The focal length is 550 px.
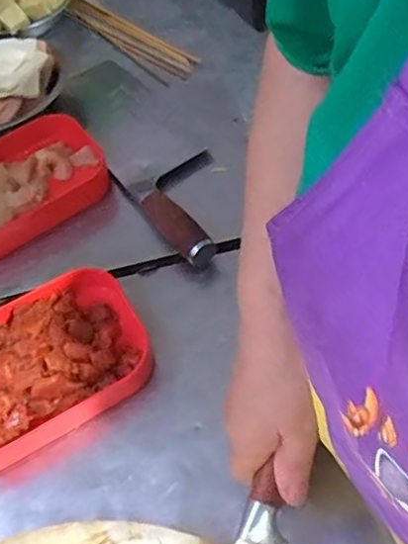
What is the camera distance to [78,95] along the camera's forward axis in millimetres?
669

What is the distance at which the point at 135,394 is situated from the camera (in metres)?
0.470

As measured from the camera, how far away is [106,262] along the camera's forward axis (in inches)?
21.42

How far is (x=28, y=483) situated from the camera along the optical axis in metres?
0.450

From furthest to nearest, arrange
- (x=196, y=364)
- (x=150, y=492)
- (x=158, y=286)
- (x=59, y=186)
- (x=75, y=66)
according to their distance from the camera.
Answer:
(x=75, y=66) → (x=59, y=186) → (x=158, y=286) → (x=196, y=364) → (x=150, y=492)

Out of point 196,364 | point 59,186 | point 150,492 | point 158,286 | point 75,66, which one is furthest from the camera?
point 75,66

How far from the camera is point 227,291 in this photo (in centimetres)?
51.6

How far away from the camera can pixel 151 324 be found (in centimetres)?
51.3

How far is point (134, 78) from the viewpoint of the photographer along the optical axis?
0.706 metres

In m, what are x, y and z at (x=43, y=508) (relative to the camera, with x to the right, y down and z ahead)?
(-0.124, 0.183, 0.429)

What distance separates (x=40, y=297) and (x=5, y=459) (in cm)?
14.1

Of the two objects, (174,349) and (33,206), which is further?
(33,206)

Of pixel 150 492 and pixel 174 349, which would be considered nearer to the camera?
pixel 150 492

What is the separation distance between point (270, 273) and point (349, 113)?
0.140 m

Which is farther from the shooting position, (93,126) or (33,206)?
(93,126)

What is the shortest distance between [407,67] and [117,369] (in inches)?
13.73

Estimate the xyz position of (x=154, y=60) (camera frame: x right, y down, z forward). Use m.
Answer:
(-0.064, -0.275, 0.719)

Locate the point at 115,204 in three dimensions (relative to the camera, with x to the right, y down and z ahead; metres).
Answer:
(-0.094, -0.072, 0.584)

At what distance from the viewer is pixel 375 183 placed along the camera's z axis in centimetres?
20.2

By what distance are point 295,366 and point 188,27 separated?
583mm

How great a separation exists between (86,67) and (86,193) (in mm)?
221

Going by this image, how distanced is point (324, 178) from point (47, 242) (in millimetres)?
401

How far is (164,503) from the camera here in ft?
1.388
